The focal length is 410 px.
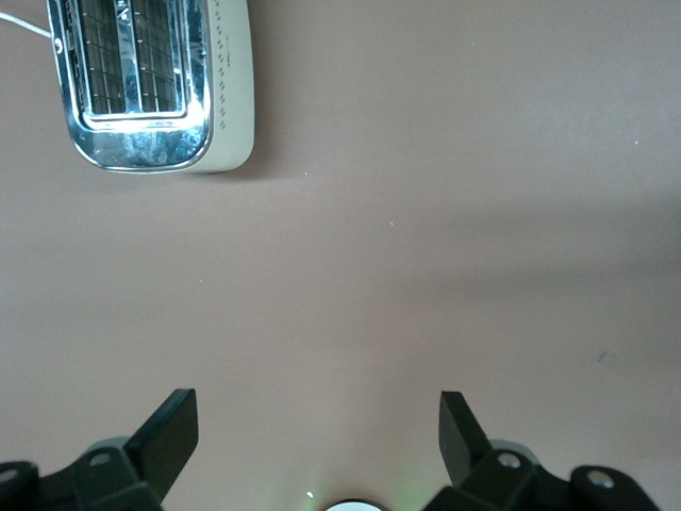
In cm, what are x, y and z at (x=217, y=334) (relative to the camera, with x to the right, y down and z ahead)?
(-19.5, 11.6, 63.7)

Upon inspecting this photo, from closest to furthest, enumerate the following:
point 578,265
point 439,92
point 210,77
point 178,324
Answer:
1. point 210,77
2. point 439,92
3. point 578,265
4. point 178,324

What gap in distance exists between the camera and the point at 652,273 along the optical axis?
580 millimetres

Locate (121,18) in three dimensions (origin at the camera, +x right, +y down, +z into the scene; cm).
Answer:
(-21.7, -23.6, 39.9)

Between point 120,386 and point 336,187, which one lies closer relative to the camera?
point 336,187

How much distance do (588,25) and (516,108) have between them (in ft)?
0.424

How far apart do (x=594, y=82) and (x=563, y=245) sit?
21.6 centimetres

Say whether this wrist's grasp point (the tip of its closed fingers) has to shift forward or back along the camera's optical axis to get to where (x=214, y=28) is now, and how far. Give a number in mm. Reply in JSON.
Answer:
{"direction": "forward", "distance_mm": 248}

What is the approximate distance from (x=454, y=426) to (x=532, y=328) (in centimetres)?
54.1

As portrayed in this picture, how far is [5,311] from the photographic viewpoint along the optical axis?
64.8 centimetres

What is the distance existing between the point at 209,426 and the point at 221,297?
224 mm

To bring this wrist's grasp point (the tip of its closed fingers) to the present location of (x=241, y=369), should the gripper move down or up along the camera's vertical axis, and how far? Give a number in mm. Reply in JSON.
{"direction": "down", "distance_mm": 110}

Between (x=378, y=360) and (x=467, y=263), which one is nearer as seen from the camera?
(x=467, y=263)

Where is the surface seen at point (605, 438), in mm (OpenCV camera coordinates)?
(408, 277, 636)

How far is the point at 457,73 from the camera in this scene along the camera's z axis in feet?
1.769

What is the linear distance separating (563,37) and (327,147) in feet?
1.095

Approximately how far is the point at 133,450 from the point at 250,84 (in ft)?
1.639

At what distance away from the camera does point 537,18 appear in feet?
1.708

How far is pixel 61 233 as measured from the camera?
617 mm

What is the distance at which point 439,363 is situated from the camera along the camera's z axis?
2.054 ft

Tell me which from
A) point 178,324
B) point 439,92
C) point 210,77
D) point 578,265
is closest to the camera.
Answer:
point 210,77

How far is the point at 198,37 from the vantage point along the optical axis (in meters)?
0.399

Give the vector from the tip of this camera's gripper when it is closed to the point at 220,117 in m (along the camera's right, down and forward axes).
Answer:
(-0.120, -0.213, 0.270)

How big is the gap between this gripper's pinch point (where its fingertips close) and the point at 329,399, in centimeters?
51.0

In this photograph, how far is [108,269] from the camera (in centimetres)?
62.5

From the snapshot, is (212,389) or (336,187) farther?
(212,389)

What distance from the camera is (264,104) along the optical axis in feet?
1.843
